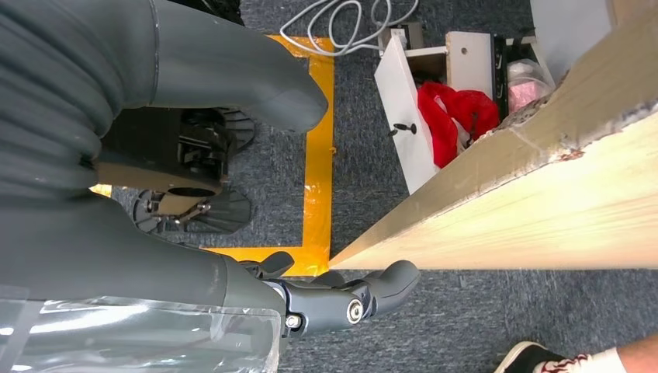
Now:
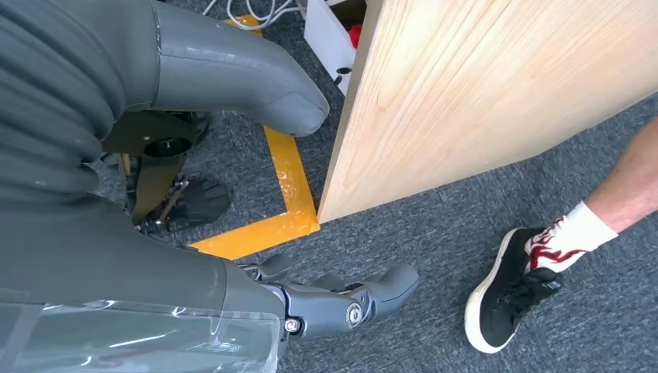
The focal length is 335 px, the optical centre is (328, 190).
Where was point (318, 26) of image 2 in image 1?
[390, 71]
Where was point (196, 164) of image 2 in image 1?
[231, 172]
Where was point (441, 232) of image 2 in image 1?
[448, 318]
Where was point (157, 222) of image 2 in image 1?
[176, 222]
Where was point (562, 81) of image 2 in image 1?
[626, 255]
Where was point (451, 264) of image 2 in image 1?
[448, 355]
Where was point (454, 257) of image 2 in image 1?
[454, 349]
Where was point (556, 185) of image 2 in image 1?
[591, 309]
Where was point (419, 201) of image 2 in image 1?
[436, 278]
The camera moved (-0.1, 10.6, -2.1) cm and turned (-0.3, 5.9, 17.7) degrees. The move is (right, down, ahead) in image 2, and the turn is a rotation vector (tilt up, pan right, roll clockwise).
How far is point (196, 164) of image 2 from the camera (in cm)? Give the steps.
In image 1: (231, 172)
Lens distortion: small
With the camera's turn undone = (231, 172) rotated by (0.3, -5.9, -17.7) degrees = (192, 206)
Parallax in y = 206 − 164 = 42 px
Pixels from centre = 206 − 190 = 16 px
Depth = (focal length × move down − pixels from centre × move ahead) ÷ parallax = (335 × 10.6 − 16 × (-2.1)) ÷ 42 = (3551 − (-33.6)) ÷ 42 = 3584.6 ÷ 42 = 85.3 cm
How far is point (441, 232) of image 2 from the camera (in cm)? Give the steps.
In image 1: (448, 318)
Lens distortion: small
With the camera's turn undone = (448, 318) rotated by (0.3, -5.9, -17.7) degrees = (442, 276)
Parallax in y = 276 − 232 = 44 px
Pixels from centre = 276 − 190 = 86 px
Depth = (focal length × move down − pixels from centre × move ahead) ÷ parallax = (335 × 10.6 − 86 × (-2.1)) ÷ 44 = (3551 − (-180.6)) ÷ 44 = 3731.6 ÷ 44 = 84.8 cm
